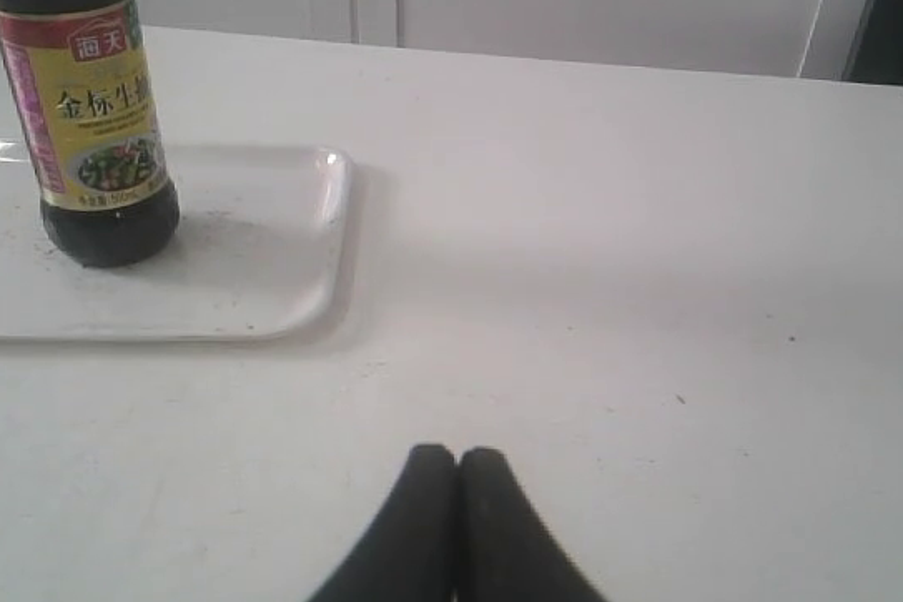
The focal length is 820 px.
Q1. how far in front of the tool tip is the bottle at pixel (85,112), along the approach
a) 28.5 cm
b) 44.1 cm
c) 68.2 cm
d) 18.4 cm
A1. a)

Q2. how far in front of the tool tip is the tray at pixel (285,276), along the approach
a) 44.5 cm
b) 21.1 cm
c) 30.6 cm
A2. c)

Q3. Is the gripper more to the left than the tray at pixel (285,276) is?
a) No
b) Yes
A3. a)

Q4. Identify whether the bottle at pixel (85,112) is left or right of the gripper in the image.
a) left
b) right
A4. a)

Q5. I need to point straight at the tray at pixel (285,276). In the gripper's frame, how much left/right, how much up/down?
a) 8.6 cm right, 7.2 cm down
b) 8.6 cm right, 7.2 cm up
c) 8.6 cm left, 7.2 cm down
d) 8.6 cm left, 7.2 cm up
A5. c)

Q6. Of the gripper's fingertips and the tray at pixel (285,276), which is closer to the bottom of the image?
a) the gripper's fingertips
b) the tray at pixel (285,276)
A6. a)

